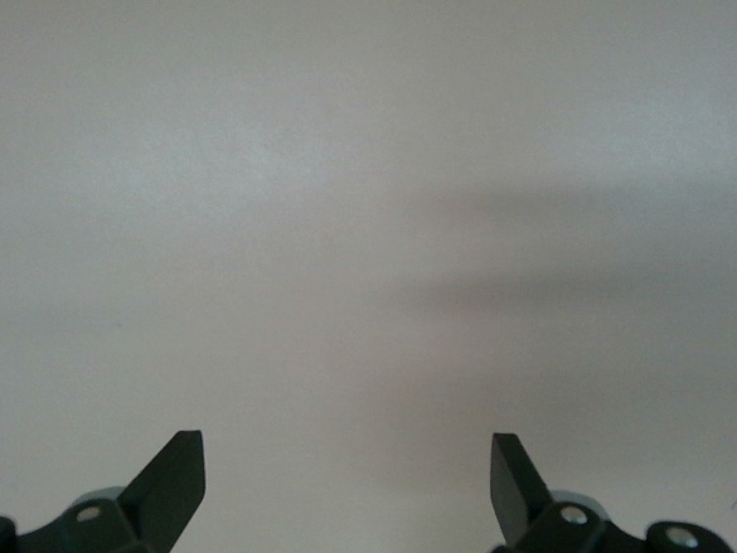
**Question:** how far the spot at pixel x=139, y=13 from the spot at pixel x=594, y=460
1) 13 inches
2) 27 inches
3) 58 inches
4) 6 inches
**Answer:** 2) 27 inches

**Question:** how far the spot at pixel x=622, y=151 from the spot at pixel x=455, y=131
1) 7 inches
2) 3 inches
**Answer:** 1) 7 inches

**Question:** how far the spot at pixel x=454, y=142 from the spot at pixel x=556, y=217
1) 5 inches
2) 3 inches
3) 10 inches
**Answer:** 1) 5 inches

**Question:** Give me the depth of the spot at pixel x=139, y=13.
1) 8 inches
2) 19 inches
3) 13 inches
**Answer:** 2) 19 inches

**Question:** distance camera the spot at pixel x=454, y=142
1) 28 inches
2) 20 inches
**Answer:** 2) 20 inches

